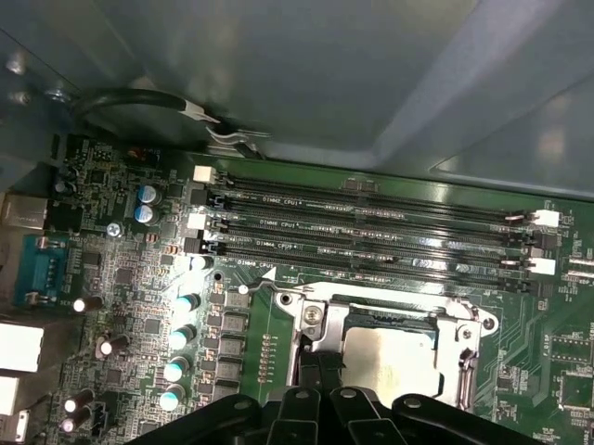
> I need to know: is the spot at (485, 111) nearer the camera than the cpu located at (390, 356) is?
Yes
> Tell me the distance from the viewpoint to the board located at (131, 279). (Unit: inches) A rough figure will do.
About 7 inches
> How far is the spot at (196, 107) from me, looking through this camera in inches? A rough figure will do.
About 5 inches
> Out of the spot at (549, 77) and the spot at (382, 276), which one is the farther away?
The spot at (382, 276)
